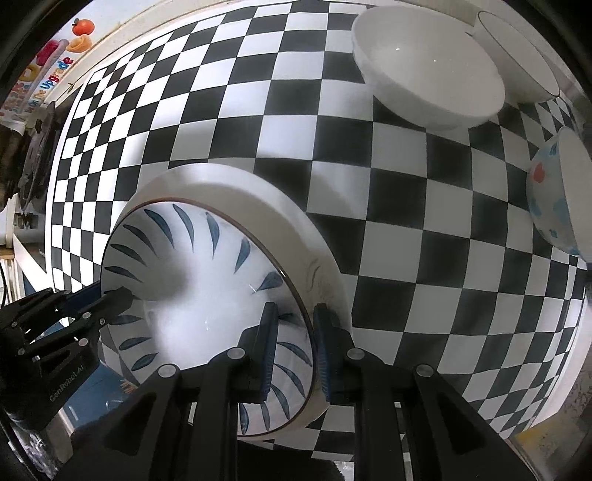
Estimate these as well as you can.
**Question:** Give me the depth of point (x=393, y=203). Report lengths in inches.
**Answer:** Point (x=393, y=203) sits 5.5 in from the camera.

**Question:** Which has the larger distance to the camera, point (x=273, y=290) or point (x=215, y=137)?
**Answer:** Between point (x=273, y=290) and point (x=215, y=137), the object deeper in the scene is point (x=215, y=137).

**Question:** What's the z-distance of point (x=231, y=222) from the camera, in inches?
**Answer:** The range from the camera to point (x=231, y=222) is 4.0 in.

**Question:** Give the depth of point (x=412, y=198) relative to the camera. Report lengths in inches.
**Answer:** The distance between the lens and point (x=412, y=198) is 5.4 in.

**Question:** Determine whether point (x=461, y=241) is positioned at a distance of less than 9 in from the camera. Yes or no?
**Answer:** yes

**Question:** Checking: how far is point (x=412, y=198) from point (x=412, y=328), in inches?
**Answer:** A straight line from point (x=412, y=198) to point (x=412, y=328) would be 3.5 in long.

